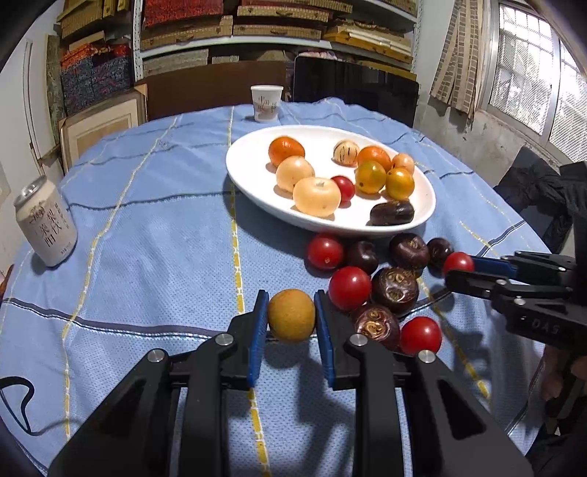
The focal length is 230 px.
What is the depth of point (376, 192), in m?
0.257
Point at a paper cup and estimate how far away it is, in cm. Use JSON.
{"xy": [266, 102], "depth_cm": 42.0}
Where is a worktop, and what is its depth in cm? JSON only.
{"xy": [154, 205], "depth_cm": 22.6}
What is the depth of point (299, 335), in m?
0.105
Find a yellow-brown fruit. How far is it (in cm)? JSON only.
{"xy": [291, 314], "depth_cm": 10.5}
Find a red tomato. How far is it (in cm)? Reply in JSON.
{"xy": [457, 262], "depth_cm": 14.6}
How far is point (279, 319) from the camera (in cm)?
10.4
